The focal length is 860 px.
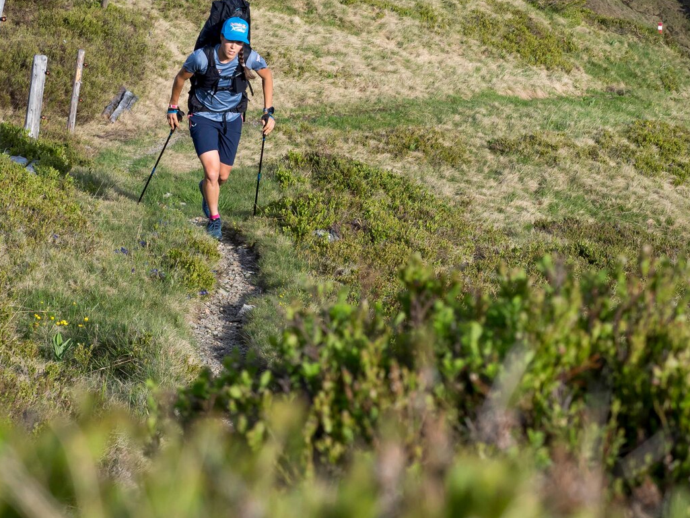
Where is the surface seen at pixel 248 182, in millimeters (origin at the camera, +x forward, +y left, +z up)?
(14779, 1604, 1310)

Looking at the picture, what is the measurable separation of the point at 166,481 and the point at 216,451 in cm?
51

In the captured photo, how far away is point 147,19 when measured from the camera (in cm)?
2413

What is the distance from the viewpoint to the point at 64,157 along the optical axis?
13673 mm

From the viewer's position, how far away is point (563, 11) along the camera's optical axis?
33.1 m

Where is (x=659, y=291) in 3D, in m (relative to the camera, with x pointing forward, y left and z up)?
(3.90, -1.46, -0.15)

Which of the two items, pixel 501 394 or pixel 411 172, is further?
pixel 411 172

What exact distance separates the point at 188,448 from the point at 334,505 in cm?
49

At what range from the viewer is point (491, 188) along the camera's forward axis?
1746 centimetres

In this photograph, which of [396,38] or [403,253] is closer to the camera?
[403,253]

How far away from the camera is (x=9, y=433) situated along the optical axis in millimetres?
2458

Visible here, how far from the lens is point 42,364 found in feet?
22.3

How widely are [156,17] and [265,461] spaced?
24.2 m

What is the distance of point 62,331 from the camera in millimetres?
7571

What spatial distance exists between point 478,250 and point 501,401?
33.4 ft

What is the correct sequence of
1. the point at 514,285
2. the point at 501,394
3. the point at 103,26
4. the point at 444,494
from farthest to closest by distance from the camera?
the point at 103,26 → the point at 514,285 → the point at 501,394 → the point at 444,494

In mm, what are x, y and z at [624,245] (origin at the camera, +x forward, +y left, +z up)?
(15428, -5126, 247)

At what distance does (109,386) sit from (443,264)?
20.1ft

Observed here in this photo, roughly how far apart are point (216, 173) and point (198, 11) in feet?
52.1

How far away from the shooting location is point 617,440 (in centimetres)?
341

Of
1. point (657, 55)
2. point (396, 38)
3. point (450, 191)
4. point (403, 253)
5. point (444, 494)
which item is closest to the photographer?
point (444, 494)

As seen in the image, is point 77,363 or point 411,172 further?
point 411,172

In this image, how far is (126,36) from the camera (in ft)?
72.7
